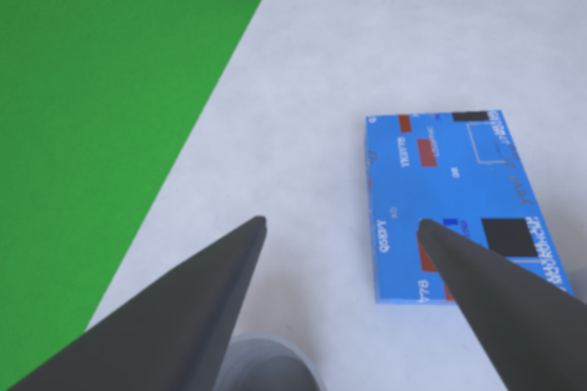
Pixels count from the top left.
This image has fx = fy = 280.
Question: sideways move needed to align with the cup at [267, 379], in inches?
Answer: 1.9 in to the left

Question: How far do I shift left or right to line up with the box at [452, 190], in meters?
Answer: 0.096 m to the right

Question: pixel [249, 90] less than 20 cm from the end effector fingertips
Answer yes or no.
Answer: No

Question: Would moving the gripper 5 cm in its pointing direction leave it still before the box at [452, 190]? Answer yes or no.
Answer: Yes

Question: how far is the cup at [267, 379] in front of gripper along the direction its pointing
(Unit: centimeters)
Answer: 4.5 cm

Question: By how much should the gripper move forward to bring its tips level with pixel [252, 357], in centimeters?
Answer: 3.8 cm

